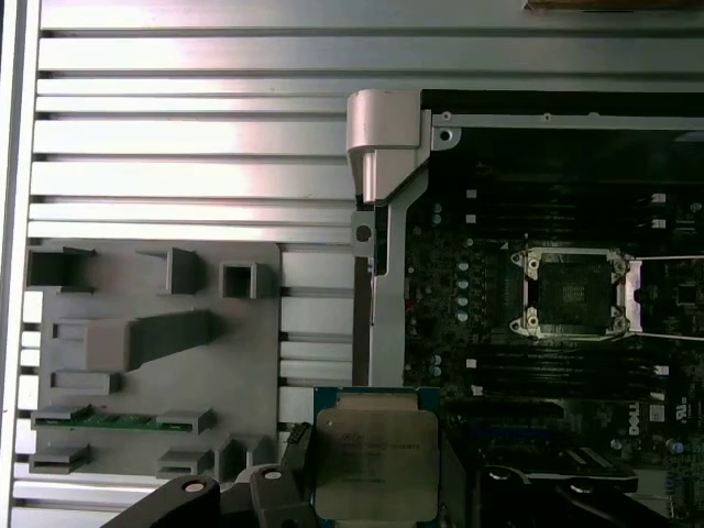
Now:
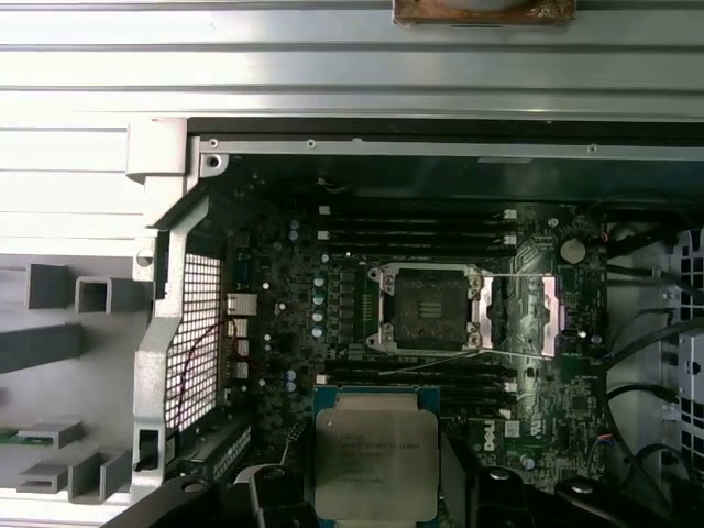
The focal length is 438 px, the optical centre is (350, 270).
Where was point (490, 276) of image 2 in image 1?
[637, 260]
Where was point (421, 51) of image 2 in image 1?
[553, 36]
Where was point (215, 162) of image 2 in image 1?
[445, 135]
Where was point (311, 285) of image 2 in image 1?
[454, 270]
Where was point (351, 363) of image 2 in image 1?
[494, 348]
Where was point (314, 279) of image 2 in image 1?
[457, 264]
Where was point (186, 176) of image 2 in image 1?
[417, 149]
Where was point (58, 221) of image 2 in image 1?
[183, 206]
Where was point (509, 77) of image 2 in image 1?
[643, 62]
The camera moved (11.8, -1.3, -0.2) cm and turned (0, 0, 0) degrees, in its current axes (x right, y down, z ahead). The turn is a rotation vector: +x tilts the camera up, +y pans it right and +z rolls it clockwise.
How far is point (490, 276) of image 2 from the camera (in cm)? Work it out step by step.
Same point in image 1: (637, 260)
Lens distortion: small
With the camera's turn undone = (637, 260) rotated by (0, 0, 0) degrees = (637, 260)
Disparity in x = 637 - 490 = 147 px
Pixels from centre = 637 - 350 = 287 px
Depth = (focal length * move right - pixels from centre * move ahead) / disparity = (438 * 11.8 - 287 * (-0.2)) / 147 = (5168.4 - (-57.4)) / 147 = 5225.8 / 147 = 35.5 cm
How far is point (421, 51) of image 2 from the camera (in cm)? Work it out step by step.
Same point in image 1: (553, 36)
Lens distortion: small
With the camera's turn undone = (553, 36) rotated by (0, 0, 0) degrees = (553, 36)
Disparity in x = 553 - 421 = 132 px
Pixels from centre = 553 - 350 = 203 px
Depth = (focal length * move right - pixels from centre * move ahead) / disparity = (438 * 11.8 - 203 * (-0.2)) / 132 = (5168.4 - (-40.6)) / 132 = 5209 / 132 = 39.5 cm
